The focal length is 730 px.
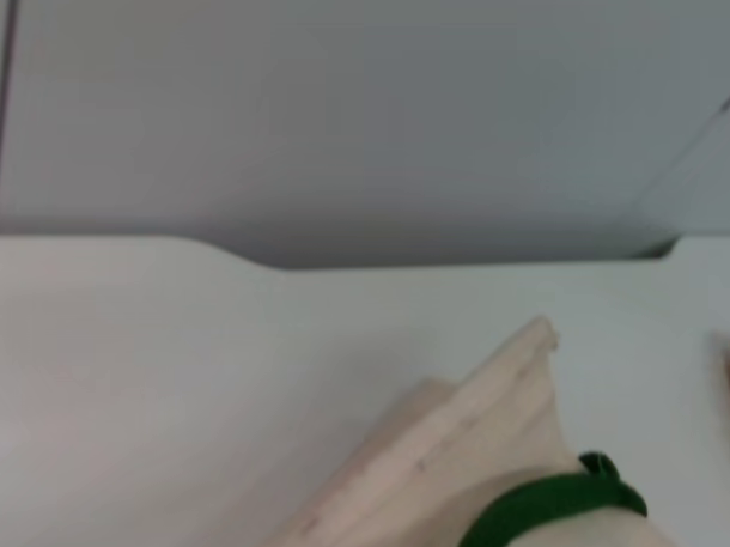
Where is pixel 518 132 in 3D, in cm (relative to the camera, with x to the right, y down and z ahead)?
(8.8, -8.1, 42.2)

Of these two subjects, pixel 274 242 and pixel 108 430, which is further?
pixel 274 242

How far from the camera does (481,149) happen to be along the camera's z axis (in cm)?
42.8

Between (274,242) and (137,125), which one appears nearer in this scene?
(137,125)

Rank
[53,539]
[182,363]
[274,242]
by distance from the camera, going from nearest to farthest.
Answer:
[53,539]
[182,363]
[274,242]

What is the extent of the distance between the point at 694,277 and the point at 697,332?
0.172 feet

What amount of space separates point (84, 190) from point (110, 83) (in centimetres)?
7.2

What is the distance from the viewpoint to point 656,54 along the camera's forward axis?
1.282 feet

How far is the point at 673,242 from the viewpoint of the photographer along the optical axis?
56.0 cm

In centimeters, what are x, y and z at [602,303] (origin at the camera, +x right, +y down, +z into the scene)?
(16.1, 2.0, 49.9)

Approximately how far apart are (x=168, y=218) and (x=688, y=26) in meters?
0.292

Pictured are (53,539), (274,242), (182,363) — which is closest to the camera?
(53,539)

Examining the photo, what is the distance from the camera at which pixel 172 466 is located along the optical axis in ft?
1.083

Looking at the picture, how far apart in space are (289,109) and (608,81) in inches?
6.93

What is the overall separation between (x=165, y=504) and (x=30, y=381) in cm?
8.4

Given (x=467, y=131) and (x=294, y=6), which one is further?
(x=467, y=131)

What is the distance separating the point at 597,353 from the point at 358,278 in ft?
0.530

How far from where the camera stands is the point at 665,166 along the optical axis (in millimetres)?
480

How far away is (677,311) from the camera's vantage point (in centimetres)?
51.9

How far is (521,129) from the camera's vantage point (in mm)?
421

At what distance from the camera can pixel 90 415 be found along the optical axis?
0.331 metres

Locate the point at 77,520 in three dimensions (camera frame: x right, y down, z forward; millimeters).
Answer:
(-118, 101, 301)

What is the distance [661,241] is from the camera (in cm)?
55.4
